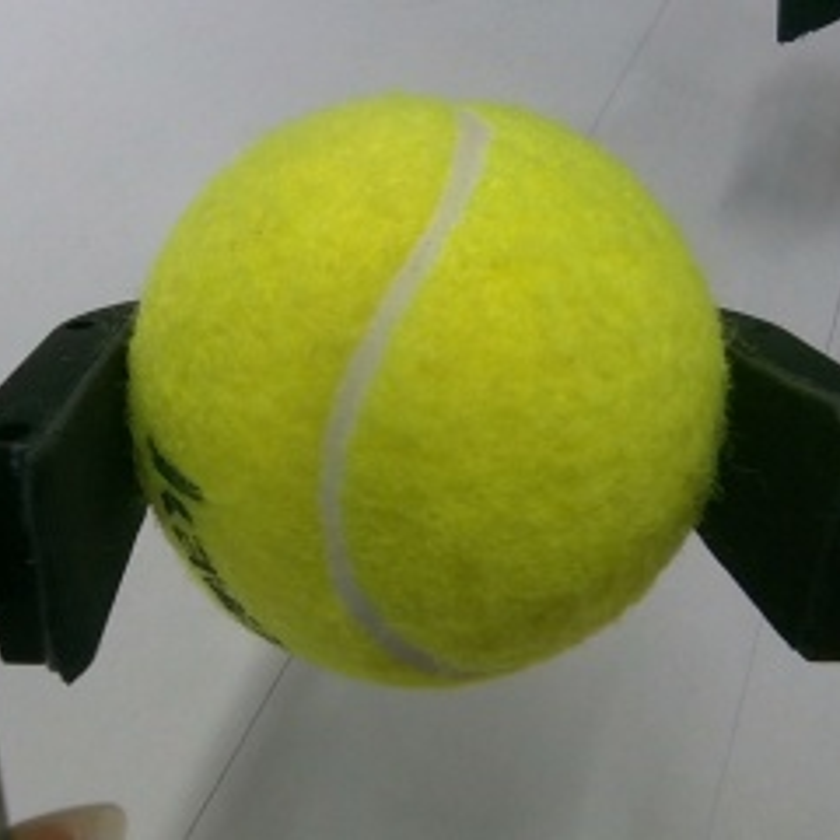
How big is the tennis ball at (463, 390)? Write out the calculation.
Real size ≈ 5.4 cm
Opposite edges: (131, 390), (722, 390)
Apparent size = 722 - 131 = 591 px
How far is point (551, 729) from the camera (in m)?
0.161
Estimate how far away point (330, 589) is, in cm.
6.4
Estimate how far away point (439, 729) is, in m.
0.158
